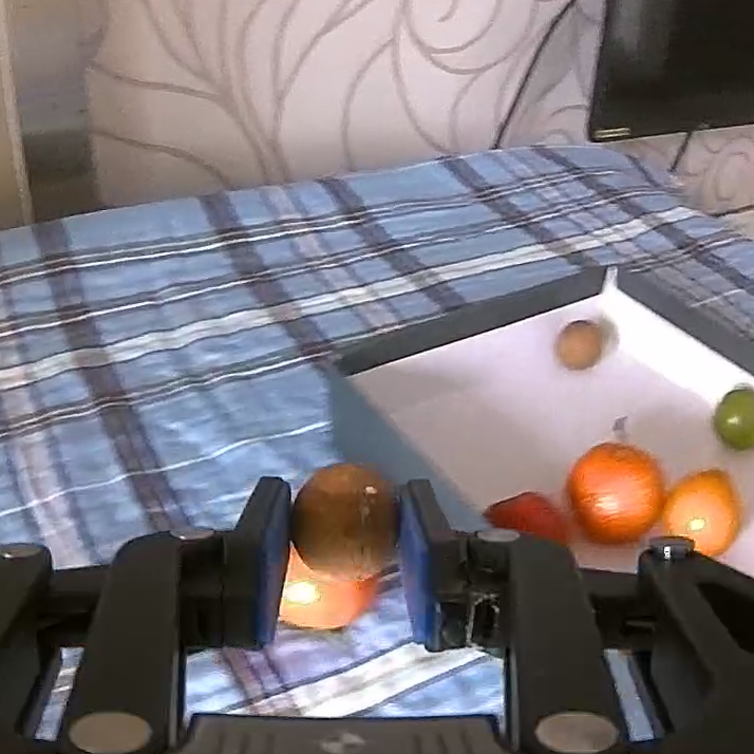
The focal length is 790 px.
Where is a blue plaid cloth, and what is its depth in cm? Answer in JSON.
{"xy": [86, 382], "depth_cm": 36.8}
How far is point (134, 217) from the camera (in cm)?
46.8
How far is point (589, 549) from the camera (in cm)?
27.8
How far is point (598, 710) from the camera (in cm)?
6.3
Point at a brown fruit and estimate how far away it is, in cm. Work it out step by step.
Position in the image: (344, 521)
Edges: (344, 464), (344, 578)
Span in the image = 578 - 464 = 114 px
Real span ~ 2.2 cm
Depth = focal length * real span / span in the image = 790 * 2.2 / 114 = 15.2 cm
